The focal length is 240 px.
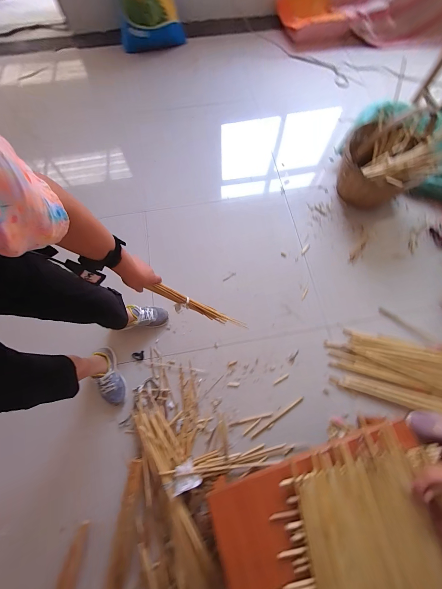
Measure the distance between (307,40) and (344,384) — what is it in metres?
2.655

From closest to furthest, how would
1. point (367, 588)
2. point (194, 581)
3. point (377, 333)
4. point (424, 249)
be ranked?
point (367, 588)
point (194, 581)
point (377, 333)
point (424, 249)

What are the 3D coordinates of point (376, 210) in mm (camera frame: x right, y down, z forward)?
(851, -456, 1318)

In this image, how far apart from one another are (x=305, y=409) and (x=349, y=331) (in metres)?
0.403

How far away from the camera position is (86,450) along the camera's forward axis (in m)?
0.970

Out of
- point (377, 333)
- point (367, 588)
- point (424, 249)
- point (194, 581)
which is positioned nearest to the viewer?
point (367, 588)

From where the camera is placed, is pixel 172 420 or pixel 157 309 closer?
pixel 172 420

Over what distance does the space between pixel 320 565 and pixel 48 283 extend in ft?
3.391

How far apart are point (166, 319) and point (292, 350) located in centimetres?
59.3

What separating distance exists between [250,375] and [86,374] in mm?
647

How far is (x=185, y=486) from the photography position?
867 mm

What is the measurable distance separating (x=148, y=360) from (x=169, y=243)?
0.618 m

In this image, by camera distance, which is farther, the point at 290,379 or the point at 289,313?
the point at 289,313

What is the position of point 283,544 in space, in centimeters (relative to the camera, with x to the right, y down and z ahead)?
(17.4, 70.2, 67.9)

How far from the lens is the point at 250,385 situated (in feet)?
3.432

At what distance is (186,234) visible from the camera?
4.258ft

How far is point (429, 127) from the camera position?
1155mm

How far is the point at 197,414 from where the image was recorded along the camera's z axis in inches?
39.67

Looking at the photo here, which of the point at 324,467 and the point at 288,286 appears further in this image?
the point at 288,286

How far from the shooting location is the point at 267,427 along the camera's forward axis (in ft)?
3.246

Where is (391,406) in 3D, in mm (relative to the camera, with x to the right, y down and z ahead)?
(698, 461, 990)

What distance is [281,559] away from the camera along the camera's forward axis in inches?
26.30

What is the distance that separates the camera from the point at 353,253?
1.274m
